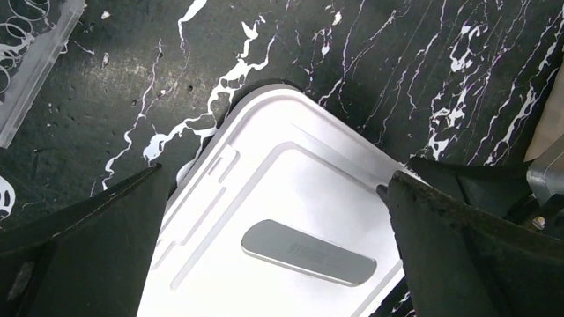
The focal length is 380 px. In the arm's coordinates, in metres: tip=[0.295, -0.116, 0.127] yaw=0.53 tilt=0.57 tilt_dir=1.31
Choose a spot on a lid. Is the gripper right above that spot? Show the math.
Lid: at (278, 262)
Where the gripper would land: (202, 82)
Gap right in the picture ≈ 0.045 m
Gap up in the picture ≈ -0.162 m
Picture right, in the arm's axes = (cos(yaw), sin(yaw)) = (cos(0.53), sin(0.53)) = (0.863, 0.506)
Picture up, in the arm's axes = (-sin(yaw), cos(yaw)) = (-0.506, 0.863)
Move = gap right × picture right + gap up × picture up = 0.045 × (0.863, 0.506) + (-0.162) × (-0.506, 0.863) = (0.121, -0.117) m
New position = tip + move = (0.295, -0.116) + (0.121, -0.117) = (0.416, -0.233) m
Length of the move = √(0.121² + (-0.117)²) = 0.168 m
Lined up (within 0.02 m)? 0.168 ≥ 0.02, so no
